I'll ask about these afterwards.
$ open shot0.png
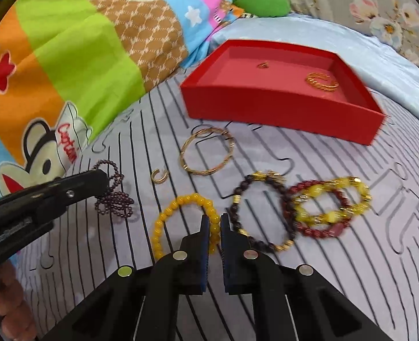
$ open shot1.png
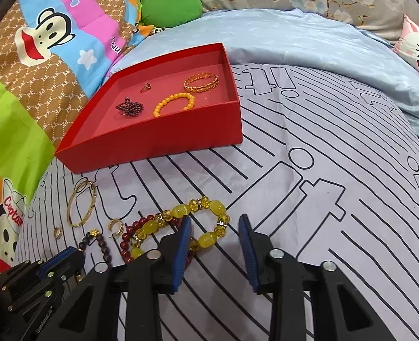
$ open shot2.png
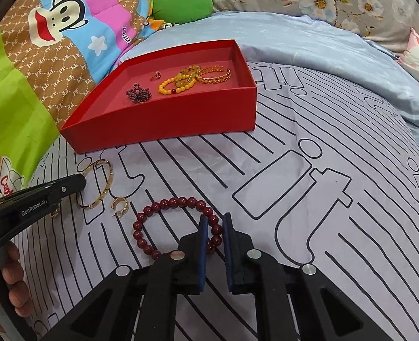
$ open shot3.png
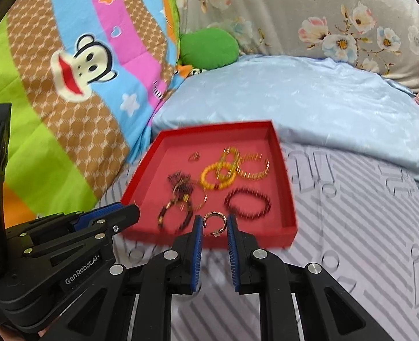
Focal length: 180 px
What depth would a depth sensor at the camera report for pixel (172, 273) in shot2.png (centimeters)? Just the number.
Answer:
6
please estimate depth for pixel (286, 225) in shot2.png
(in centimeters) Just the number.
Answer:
12
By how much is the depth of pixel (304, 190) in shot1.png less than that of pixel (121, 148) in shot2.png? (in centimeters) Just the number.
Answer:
6
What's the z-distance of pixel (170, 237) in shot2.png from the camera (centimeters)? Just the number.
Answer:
13
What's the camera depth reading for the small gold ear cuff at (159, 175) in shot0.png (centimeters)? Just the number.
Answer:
18
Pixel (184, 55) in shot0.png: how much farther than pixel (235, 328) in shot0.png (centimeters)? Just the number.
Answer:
26
